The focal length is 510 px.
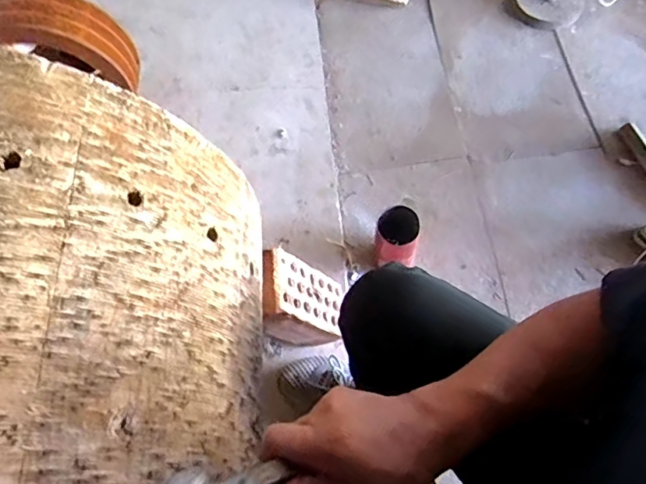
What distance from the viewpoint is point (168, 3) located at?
1.409 metres

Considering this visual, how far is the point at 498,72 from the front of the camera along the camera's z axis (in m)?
1.245

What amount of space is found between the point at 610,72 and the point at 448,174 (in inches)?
19.32

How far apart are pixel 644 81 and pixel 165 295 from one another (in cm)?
125.6

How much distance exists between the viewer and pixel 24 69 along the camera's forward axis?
42.4cm

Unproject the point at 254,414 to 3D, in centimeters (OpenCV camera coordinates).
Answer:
(-6.8, 17.3, 51.5)

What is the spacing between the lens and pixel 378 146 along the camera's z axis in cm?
118.5

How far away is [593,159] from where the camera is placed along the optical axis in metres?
1.139

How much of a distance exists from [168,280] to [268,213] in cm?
67.3

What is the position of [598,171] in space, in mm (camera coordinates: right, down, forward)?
(599, -154, 1121)

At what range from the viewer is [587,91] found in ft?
3.975

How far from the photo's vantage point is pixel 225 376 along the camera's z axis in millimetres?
468

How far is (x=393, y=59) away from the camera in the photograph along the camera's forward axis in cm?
128.5

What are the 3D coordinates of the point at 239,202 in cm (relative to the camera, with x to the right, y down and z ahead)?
(-9.3, -4.4, 57.6)

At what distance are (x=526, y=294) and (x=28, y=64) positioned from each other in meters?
0.904

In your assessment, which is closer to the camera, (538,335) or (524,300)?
(538,335)

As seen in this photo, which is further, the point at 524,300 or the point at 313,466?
the point at 524,300

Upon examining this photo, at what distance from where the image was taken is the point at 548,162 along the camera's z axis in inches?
44.50

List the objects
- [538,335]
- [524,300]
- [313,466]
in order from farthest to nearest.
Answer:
[524,300]
[538,335]
[313,466]

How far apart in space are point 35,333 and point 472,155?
3.294ft

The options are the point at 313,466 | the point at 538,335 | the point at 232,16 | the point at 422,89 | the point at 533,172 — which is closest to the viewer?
the point at 313,466

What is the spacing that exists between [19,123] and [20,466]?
0.823 ft

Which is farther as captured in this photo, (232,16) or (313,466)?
(232,16)
